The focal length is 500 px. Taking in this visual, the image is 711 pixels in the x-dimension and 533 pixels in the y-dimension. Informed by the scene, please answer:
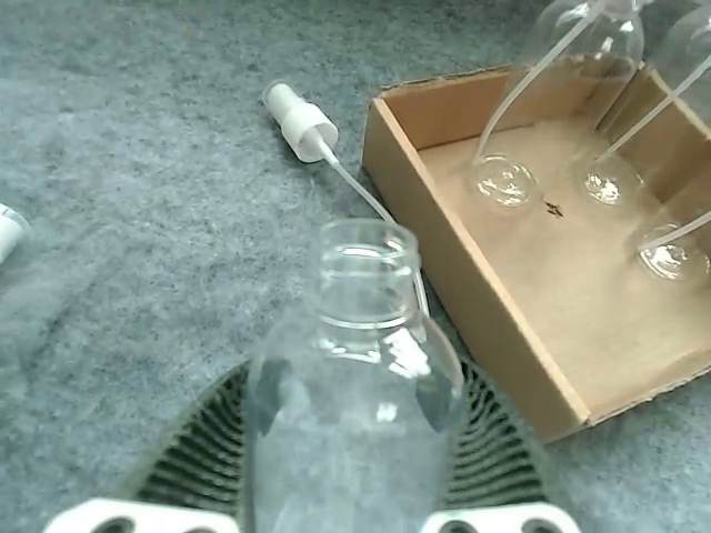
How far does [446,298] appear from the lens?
0.204m

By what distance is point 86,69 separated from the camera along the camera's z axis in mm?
257

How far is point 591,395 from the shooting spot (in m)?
0.206

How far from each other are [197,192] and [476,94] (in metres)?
0.141

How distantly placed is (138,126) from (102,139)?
17 millimetres

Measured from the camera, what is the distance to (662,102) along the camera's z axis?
0.796 feet

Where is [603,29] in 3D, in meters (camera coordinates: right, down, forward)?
(0.081, -0.082, 0.173)

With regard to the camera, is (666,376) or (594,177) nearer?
(666,376)

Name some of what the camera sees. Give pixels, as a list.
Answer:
- open-necked clear bottle (360, 322)

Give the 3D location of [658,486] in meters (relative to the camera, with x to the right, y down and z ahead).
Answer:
(0.111, 0.084, 0.192)

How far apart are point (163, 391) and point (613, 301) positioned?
0.197 metres

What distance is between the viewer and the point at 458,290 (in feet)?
0.635

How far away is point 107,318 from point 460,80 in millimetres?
184

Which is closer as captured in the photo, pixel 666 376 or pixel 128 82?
pixel 666 376

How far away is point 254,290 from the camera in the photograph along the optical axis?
0.207m

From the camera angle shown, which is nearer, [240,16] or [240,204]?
[240,204]

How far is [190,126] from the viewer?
0.248 metres

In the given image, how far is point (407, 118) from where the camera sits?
0.770ft
